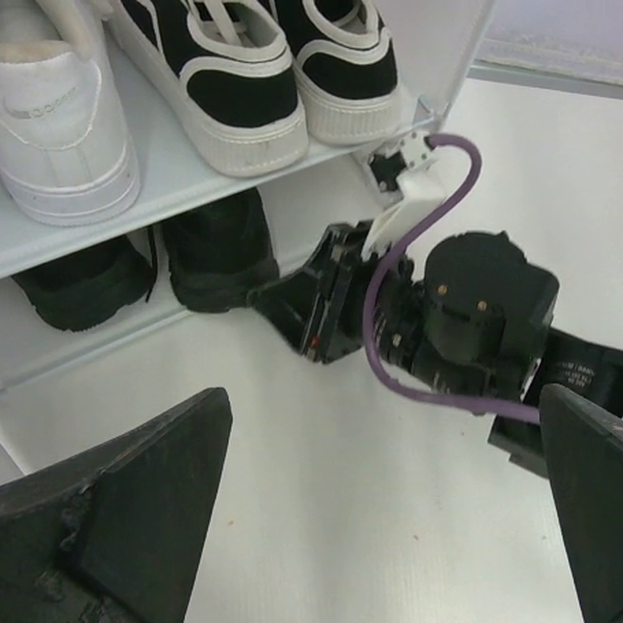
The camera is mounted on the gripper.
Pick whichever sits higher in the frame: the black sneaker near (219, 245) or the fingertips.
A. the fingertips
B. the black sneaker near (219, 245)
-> B
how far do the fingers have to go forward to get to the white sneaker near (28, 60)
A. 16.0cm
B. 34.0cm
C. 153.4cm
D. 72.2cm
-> A
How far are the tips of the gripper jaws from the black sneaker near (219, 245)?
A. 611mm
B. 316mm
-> B
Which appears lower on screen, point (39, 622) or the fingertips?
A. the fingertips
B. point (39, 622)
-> B
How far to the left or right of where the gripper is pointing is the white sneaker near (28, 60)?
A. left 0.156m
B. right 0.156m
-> A
